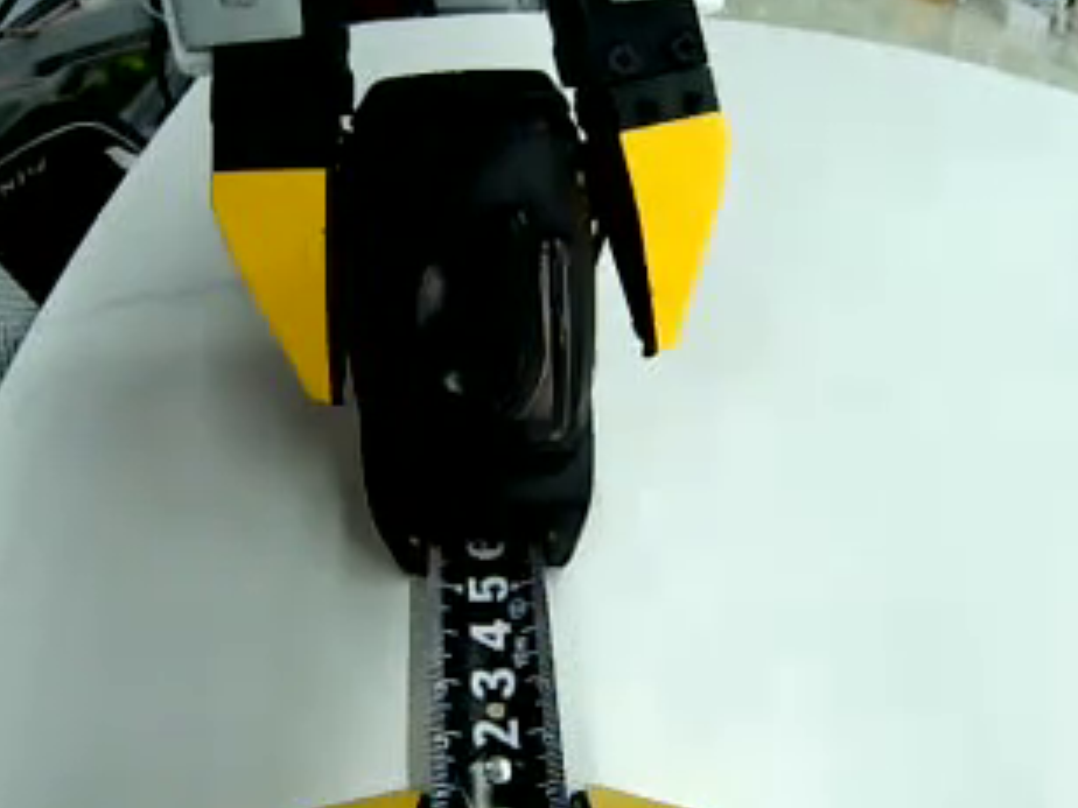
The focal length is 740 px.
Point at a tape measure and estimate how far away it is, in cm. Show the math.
Location: (498, 729)
Edges: (427, 704), (553, 698)
Size in the image = √((553 - 427)² + (704 - 698)²) = 126 px
Physical size ≈ 2.3 cm
Distance = focal length · physical size / size in the image = 740 · 2.3 / 126 = 13.5 cm
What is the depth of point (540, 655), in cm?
13.3
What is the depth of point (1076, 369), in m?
0.20
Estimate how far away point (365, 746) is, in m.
0.14
